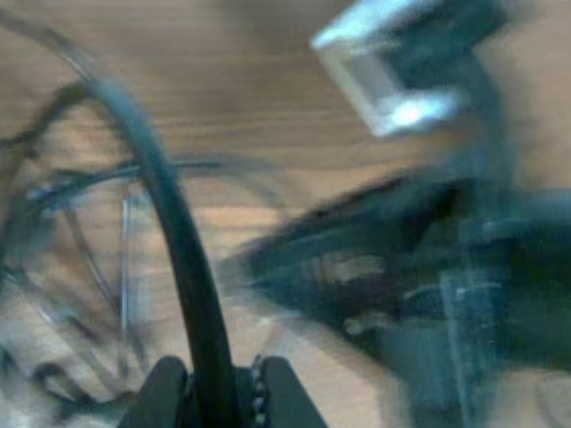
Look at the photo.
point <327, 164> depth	17.3 inches
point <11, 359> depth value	12.9 inches
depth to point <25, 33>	14.1 inches
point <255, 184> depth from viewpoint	16.2 inches
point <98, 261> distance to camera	14.0 inches
